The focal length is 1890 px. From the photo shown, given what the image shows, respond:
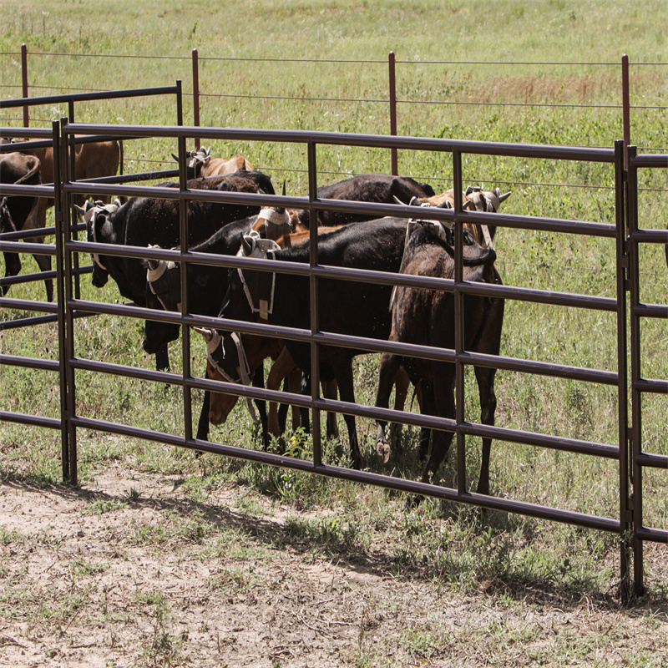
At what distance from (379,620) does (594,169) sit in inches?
708

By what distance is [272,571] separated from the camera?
350 inches

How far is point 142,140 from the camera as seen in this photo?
33406 millimetres

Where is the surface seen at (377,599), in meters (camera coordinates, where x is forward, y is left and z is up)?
(8.34, -0.19, -1.17)

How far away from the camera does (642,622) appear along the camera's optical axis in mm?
7770

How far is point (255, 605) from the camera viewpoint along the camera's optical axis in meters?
8.27

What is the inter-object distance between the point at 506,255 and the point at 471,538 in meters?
10.6

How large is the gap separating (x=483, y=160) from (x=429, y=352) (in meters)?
18.9

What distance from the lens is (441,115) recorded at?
1372 inches

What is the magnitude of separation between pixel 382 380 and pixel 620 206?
354 centimetres

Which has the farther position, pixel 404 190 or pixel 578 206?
pixel 578 206

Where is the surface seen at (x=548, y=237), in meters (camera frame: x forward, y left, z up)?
(20.47, -2.32, 1.05)

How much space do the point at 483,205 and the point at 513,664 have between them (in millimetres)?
5377

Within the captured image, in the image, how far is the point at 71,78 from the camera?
4394 centimetres

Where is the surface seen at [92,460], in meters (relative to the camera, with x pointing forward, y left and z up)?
(11.84, 1.51, -0.79)

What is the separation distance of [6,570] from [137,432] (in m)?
1.80

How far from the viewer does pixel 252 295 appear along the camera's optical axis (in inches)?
453

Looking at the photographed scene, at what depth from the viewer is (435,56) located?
48.5 meters

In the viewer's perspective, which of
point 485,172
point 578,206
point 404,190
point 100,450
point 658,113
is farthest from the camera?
point 658,113

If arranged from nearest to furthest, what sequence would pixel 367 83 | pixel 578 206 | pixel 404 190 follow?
pixel 404 190, pixel 578 206, pixel 367 83

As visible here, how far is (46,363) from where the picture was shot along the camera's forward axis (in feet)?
36.8

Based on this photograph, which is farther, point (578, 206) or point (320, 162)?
point (320, 162)
